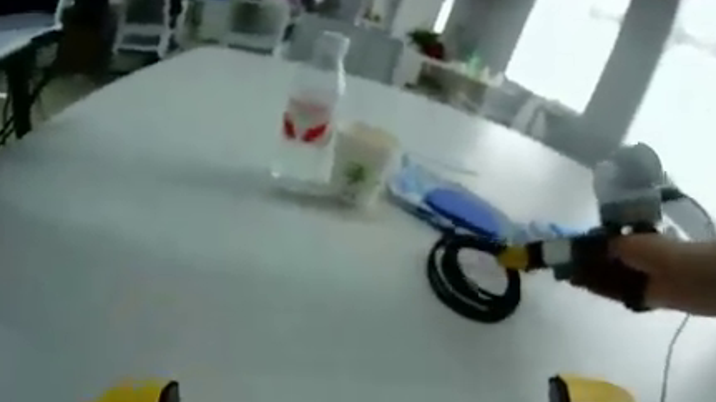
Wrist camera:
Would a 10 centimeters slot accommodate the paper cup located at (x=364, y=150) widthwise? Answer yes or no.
yes

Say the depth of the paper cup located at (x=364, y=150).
The depth is 0.352 meters.

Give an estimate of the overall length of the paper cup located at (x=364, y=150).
Approximately 0.095 meters.

